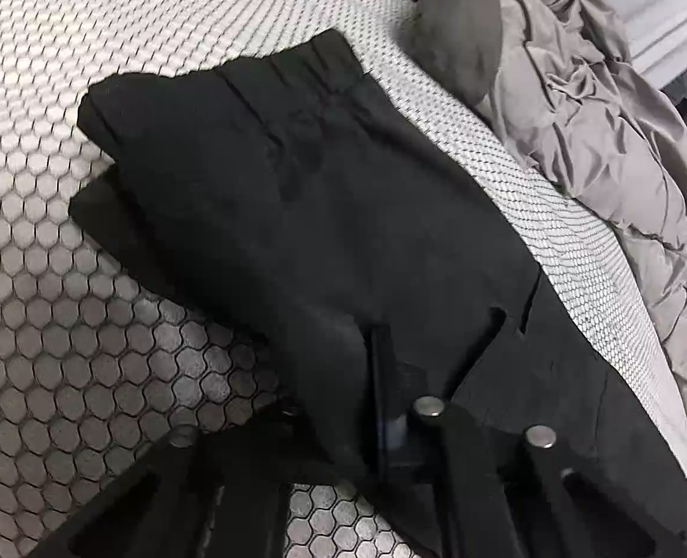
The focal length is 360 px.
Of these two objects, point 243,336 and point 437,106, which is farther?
point 437,106

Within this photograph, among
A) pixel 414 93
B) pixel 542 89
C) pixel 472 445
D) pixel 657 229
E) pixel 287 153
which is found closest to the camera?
pixel 472 445

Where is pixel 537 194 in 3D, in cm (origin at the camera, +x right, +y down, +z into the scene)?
(21.6, -9.1, 35.5)

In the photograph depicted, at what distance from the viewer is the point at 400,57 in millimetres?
316

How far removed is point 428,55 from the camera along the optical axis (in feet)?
1.07

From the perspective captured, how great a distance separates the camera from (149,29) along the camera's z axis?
0.15m

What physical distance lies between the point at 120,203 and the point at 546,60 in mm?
537

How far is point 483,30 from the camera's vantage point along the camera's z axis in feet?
1.03

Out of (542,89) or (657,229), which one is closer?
(542,89)

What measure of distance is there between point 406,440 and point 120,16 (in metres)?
0.25

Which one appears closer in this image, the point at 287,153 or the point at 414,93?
the point at 287,153

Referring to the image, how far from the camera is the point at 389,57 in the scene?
301 millimetres

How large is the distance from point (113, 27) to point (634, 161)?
66.1cm

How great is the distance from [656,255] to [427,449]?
26.53 inches

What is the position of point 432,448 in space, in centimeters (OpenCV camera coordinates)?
(1.9, 3.9, 7.4)

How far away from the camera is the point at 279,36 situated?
219mm

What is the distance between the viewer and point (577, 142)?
39.1 cm

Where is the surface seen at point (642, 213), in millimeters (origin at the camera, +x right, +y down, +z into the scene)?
(500, -96, 450)

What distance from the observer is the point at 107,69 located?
0.13 m

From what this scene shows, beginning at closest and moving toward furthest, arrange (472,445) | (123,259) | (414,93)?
(472,445) < (123,259) < (414,93)

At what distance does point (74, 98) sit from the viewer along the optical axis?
11.6 cm

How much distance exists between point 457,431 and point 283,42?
258 mm

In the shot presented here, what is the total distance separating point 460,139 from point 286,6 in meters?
0.20
